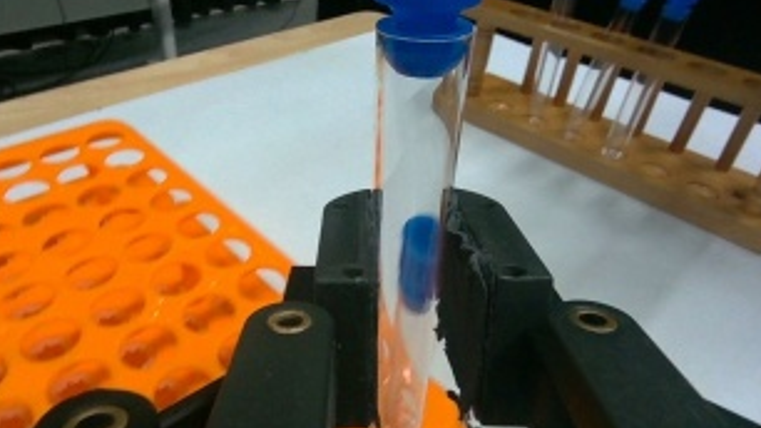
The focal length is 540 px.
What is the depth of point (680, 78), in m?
0.311
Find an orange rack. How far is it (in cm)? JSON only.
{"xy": [63, 274], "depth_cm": 19.8}
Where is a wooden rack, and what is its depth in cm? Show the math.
Location: (737, 202)
Edges: (627, 192), (669, 49)
Size in pixels = √((669 - 627)² + (192 - 49)²) = 149 px
Actual size ≈ 9.1 cm
Distance from the camera = focal length × actual size / size in pixels = 540 × 9.1 / 149 = 33.0 cm
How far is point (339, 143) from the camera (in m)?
0.383
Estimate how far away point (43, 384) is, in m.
0.162
